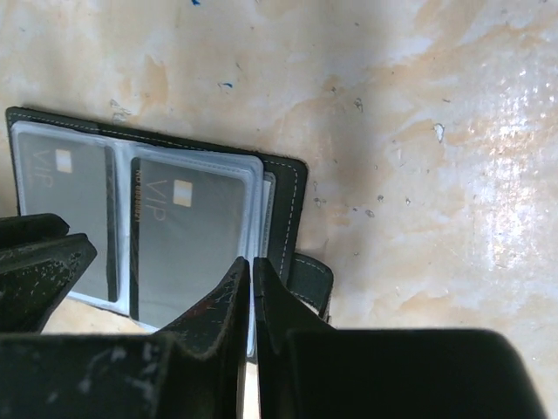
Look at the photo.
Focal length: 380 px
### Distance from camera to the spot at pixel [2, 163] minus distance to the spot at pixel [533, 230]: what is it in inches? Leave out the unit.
2.7

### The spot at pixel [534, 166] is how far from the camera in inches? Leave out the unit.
5.2

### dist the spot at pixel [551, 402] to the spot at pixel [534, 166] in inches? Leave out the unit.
3.8

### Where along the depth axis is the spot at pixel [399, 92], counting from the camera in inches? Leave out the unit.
5.4

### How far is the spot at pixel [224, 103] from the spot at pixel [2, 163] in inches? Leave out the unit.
5.7

